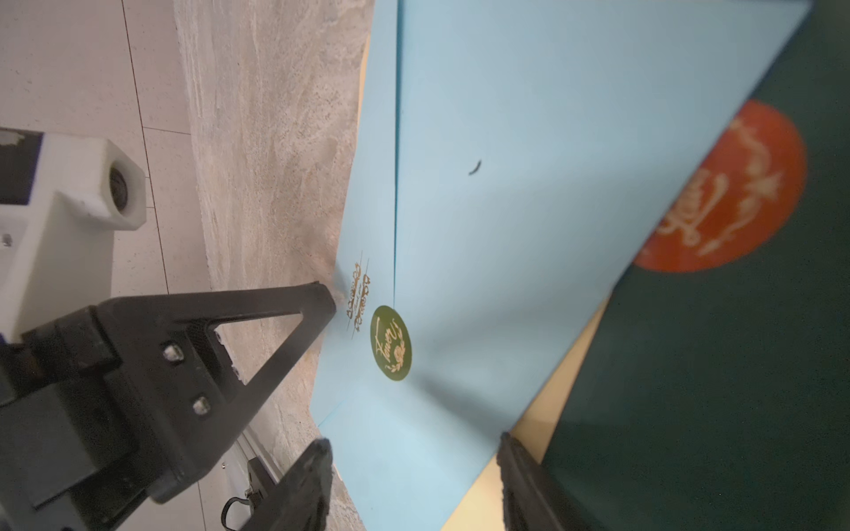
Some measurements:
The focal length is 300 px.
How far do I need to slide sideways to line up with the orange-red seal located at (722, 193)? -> 5.8 cm right, approximately.
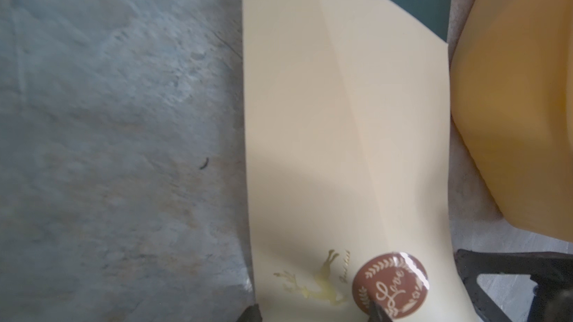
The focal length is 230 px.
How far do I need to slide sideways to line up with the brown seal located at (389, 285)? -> 3.2 cm right, approximately.
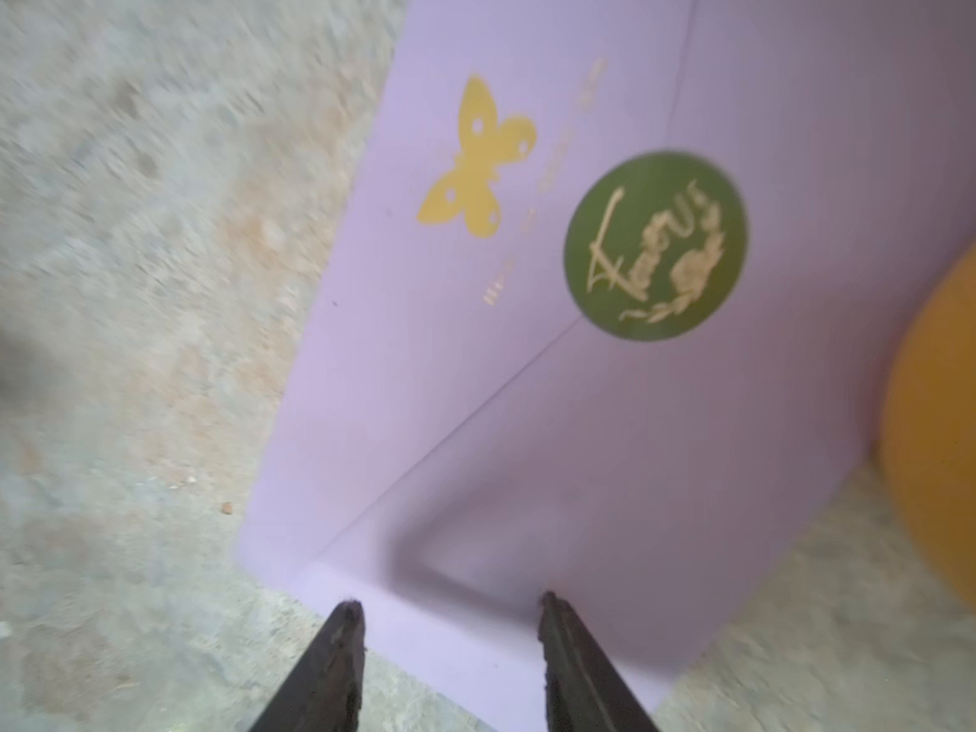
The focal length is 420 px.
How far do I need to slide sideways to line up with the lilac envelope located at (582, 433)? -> 2.8 cm right, approximately.
